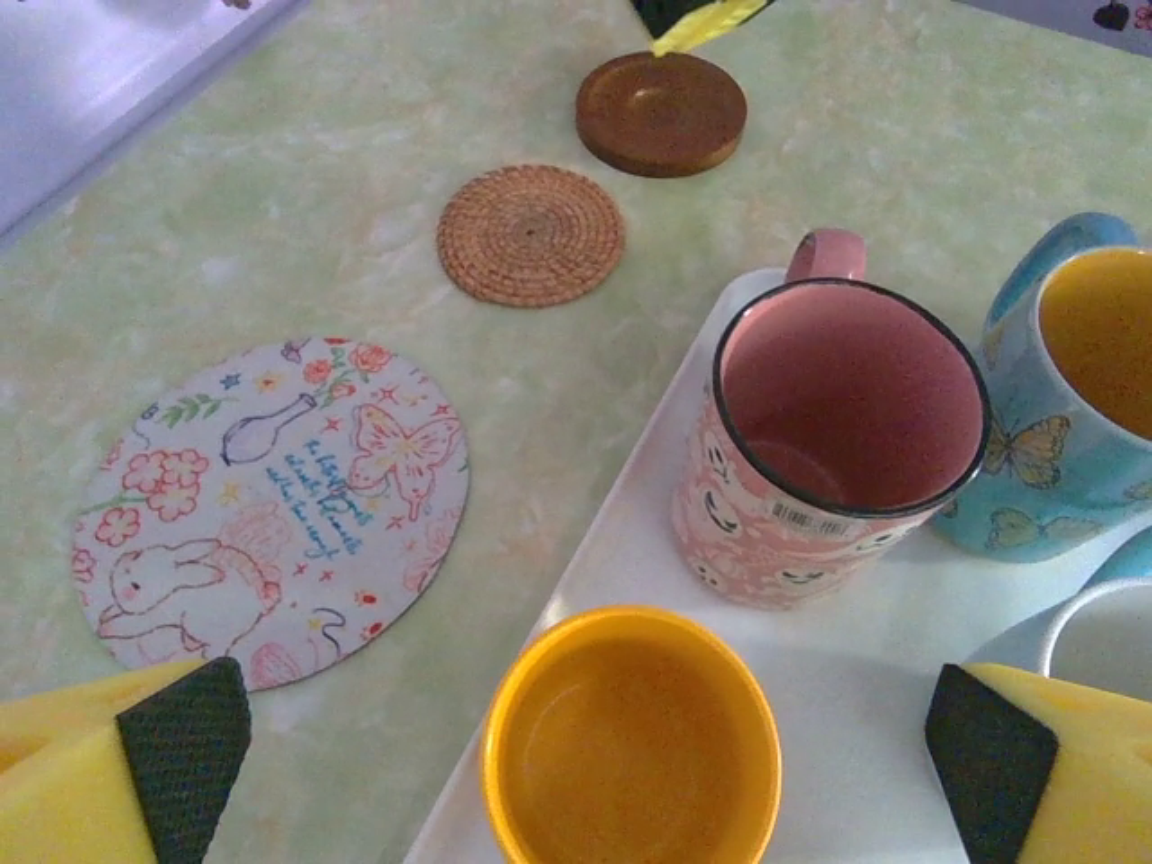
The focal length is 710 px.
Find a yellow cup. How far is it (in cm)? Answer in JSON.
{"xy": [630, 720], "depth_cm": 27.6}
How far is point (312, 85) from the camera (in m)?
0.473
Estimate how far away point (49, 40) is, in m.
0.412
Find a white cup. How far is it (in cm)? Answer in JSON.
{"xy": [1098, 630], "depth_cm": 22.2}
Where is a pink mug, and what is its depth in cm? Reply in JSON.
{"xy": [846, 405], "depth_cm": 28.1}
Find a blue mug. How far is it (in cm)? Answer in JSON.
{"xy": [1098, 342], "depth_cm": 27.1}
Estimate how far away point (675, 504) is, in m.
0.306
